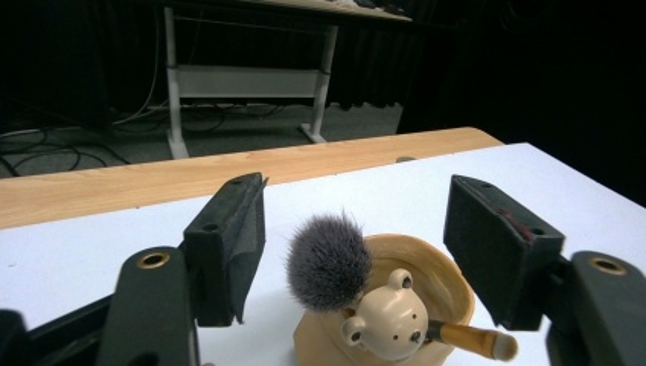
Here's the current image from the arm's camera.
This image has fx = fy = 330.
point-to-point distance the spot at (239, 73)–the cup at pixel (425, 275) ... 60.8 in.
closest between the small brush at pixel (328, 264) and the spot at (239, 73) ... The small brush at pixel (328, 264).
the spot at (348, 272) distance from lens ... 3.5 in.
